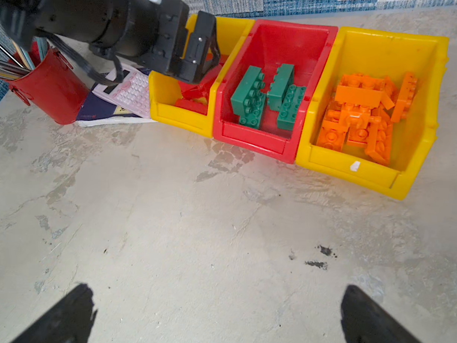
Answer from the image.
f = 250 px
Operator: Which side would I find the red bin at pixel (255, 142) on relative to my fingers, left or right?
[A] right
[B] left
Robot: A
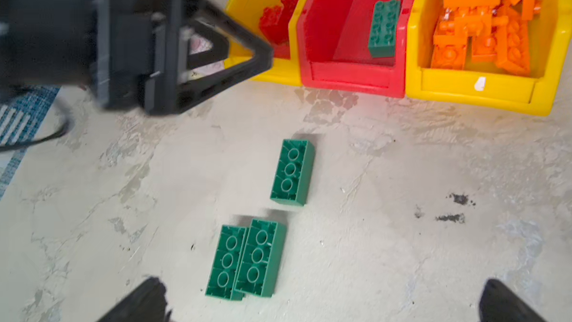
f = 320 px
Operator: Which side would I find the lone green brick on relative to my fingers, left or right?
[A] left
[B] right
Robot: A
